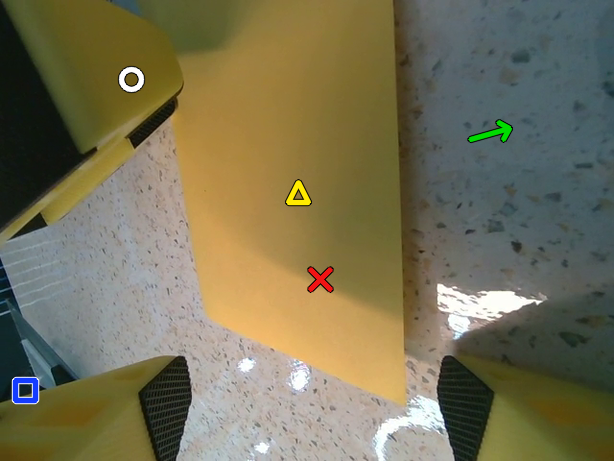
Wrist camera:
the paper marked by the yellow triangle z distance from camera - 11.0 centimeters
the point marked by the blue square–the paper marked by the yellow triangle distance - 52.7 centimeters
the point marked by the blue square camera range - 45.4 centimeters
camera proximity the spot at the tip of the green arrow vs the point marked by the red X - the spot at the tip of the green arrow
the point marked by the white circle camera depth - 8.0 centimeters
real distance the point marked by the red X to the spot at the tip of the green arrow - 6.5 centimeters
